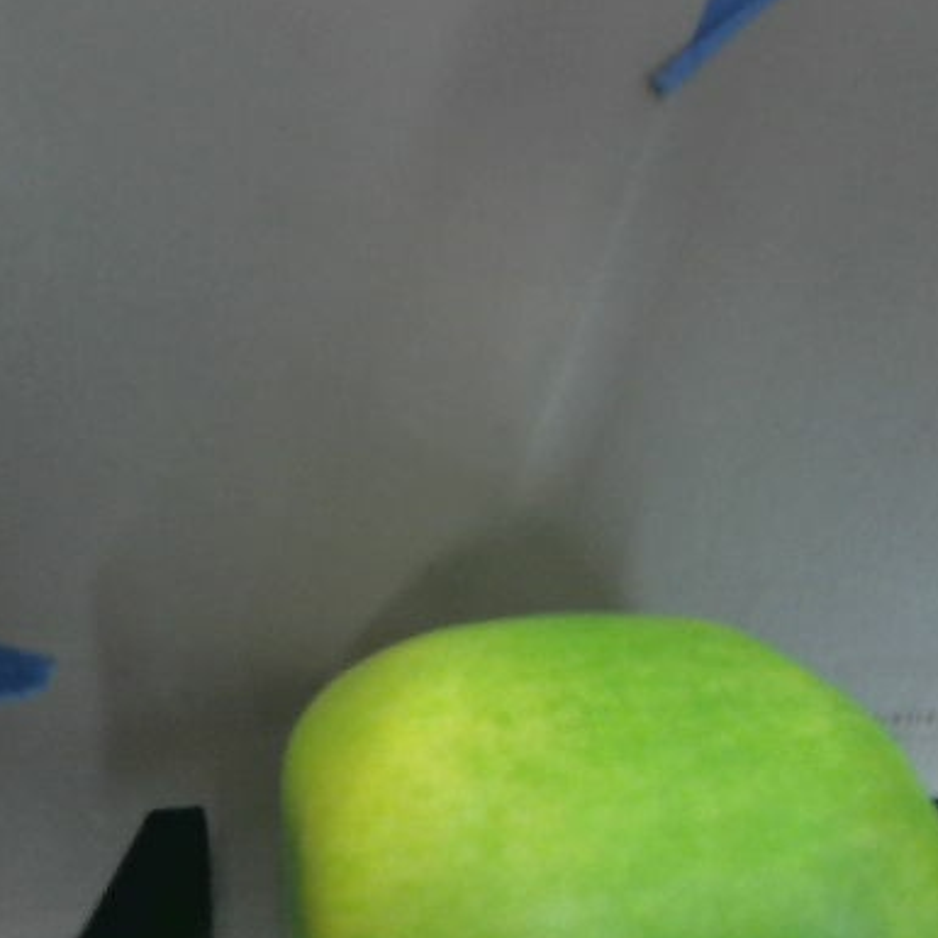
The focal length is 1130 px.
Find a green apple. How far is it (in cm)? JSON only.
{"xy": [554, 807], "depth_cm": 12.1}
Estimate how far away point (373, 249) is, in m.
0.143
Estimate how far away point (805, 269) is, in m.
0.157
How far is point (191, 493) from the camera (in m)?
0.145
